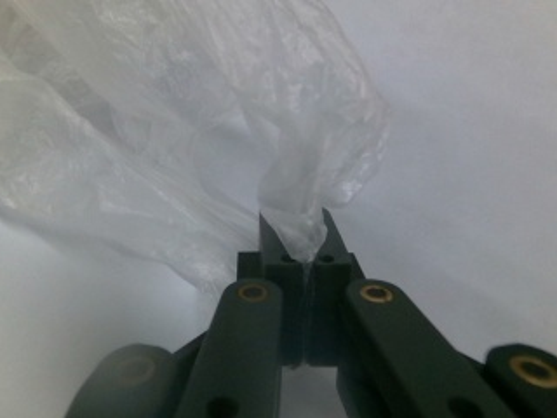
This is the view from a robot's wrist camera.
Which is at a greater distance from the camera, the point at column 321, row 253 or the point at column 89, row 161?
Probably the point at column 89, row 161.
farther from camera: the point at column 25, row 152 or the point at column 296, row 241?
I'd go with the point at column 25, row 152.
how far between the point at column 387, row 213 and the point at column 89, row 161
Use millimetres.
Approximately 100 mm.
